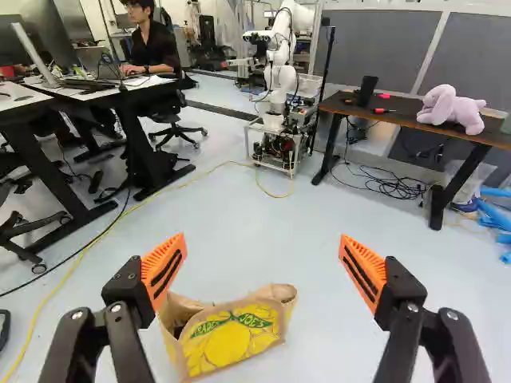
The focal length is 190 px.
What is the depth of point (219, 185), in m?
1.632
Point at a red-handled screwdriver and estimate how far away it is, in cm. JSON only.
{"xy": [378, 111], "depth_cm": 114.5}
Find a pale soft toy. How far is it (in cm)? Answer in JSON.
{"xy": [442, 107], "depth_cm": 92.7}
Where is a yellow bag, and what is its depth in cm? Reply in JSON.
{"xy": [224, 334], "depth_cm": 70.4}
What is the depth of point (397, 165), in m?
1.731
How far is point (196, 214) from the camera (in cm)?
137.9
